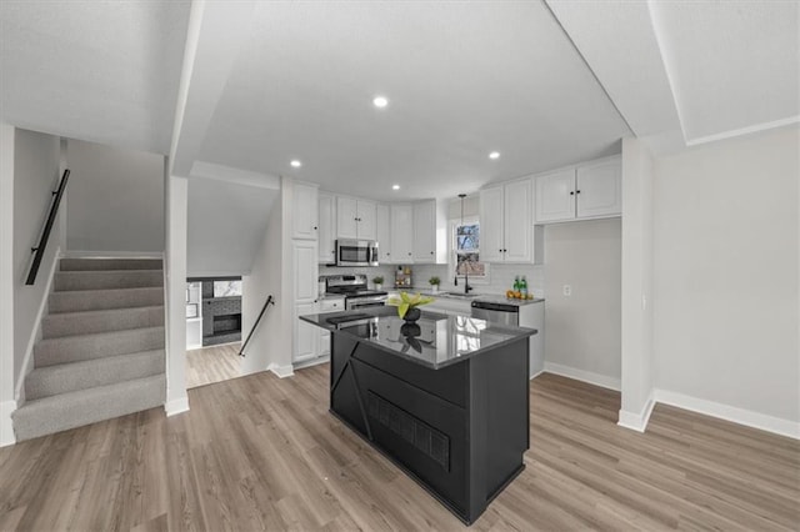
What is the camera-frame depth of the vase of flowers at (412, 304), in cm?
242.4
